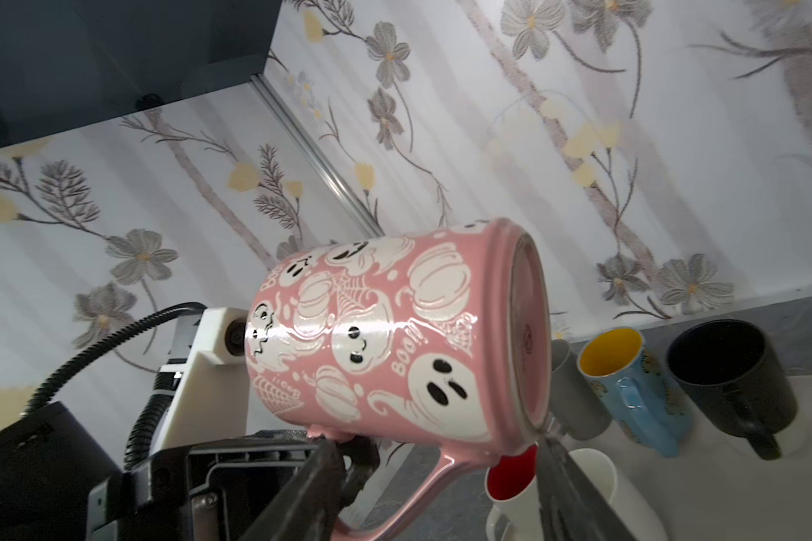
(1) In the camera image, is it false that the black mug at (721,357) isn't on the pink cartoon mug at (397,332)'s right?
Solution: yes
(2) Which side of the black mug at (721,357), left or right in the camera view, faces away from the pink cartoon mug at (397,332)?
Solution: right
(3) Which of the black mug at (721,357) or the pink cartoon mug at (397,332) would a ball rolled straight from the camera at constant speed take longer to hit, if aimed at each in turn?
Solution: the black mug
